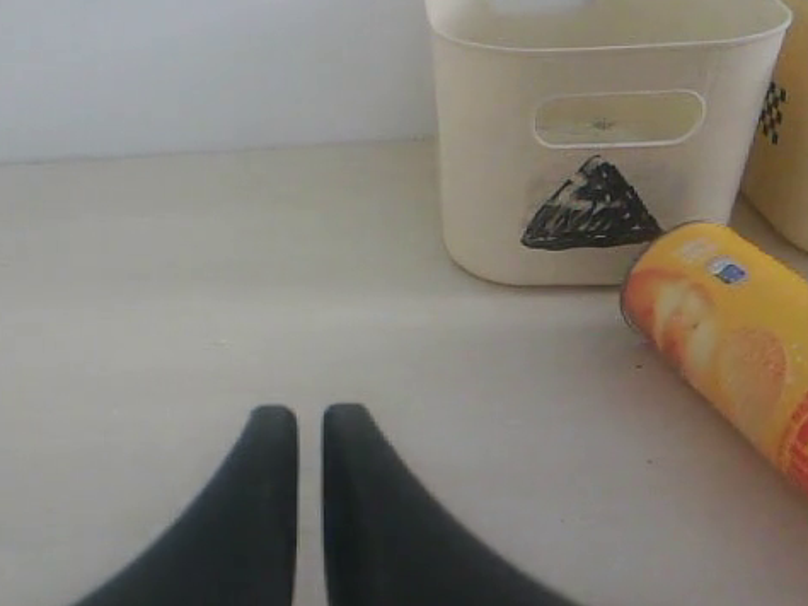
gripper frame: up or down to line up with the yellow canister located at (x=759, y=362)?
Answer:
Down.
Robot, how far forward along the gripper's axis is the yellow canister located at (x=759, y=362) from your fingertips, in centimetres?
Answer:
20.4 centimetres.
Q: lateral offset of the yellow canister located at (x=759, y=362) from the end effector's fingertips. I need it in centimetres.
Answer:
Right by 17.7 centimetres.
